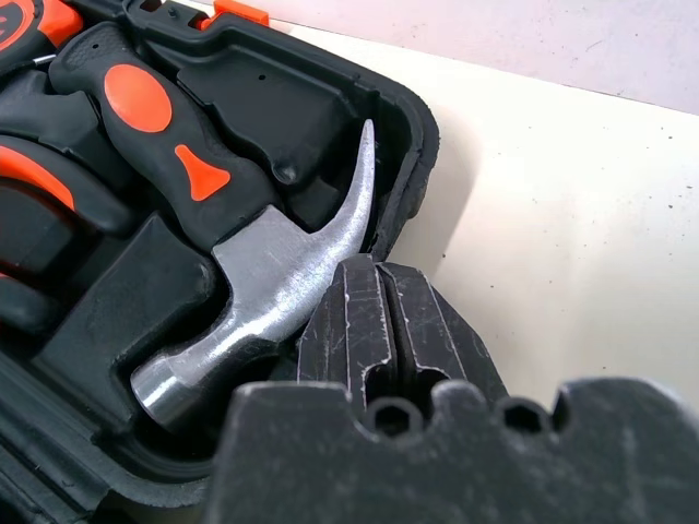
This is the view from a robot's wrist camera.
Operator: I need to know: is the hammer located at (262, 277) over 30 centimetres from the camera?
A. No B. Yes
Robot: A
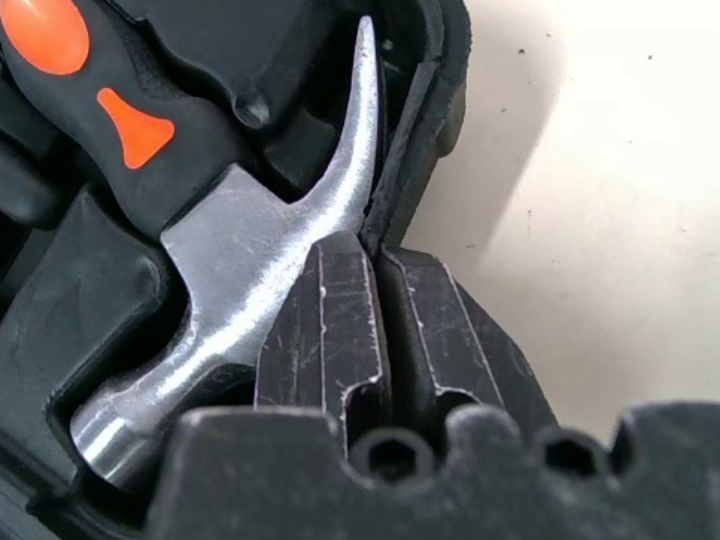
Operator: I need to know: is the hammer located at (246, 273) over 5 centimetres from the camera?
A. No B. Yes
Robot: B
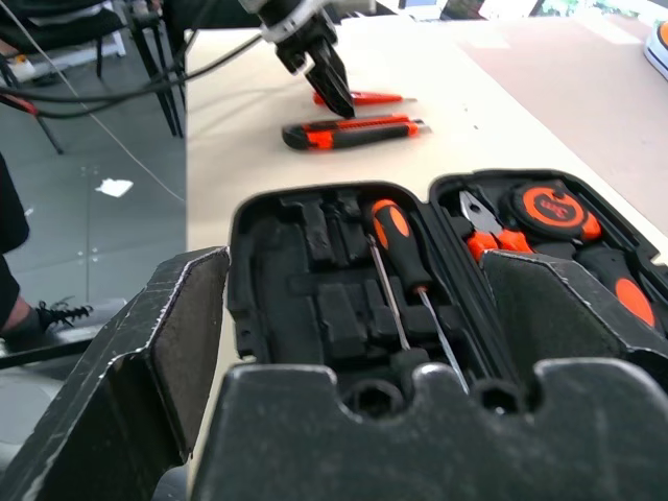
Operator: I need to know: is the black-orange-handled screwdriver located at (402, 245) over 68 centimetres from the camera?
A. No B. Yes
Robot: A
